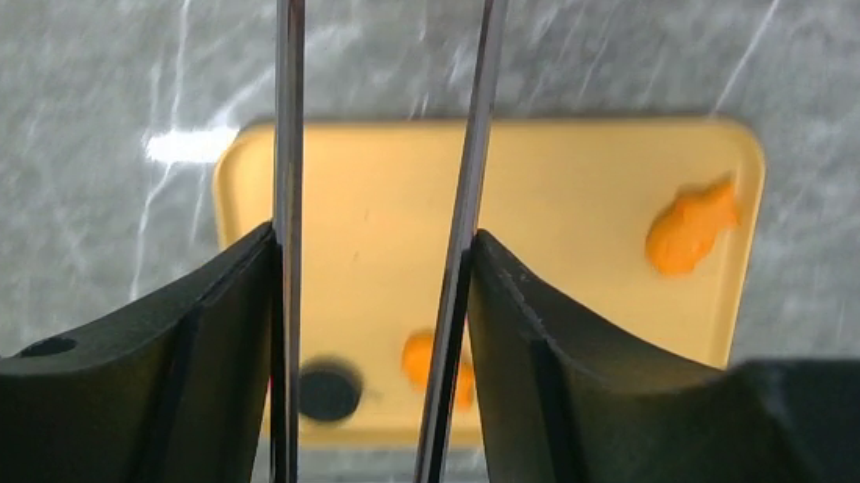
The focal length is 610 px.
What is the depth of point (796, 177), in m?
0.353
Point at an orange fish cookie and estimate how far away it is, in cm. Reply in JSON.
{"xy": [685, 232], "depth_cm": 34.4}
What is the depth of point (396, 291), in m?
0.376
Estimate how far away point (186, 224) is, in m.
0.364
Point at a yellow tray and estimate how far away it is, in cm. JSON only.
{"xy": [577, 189], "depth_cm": 35.2}
